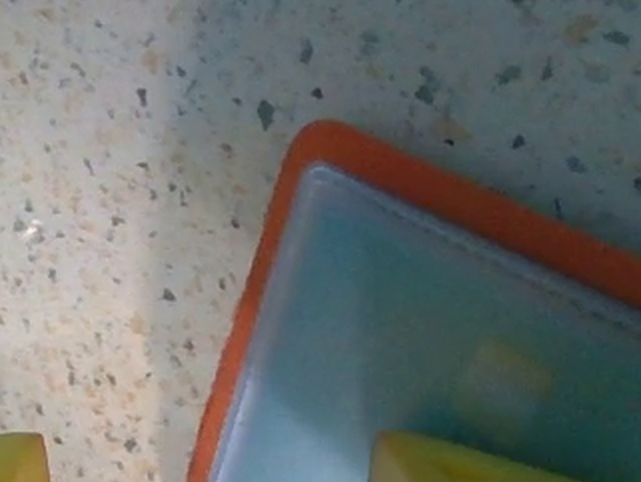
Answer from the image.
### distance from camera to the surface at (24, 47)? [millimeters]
152 millimeters

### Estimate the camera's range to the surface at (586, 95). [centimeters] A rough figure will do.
9 centimeters

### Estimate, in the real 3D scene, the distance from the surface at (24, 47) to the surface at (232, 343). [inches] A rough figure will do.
3 inches

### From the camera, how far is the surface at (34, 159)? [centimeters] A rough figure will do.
16 centimeters

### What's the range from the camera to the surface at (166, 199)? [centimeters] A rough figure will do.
14 centimeters

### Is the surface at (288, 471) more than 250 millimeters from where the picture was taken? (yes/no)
No

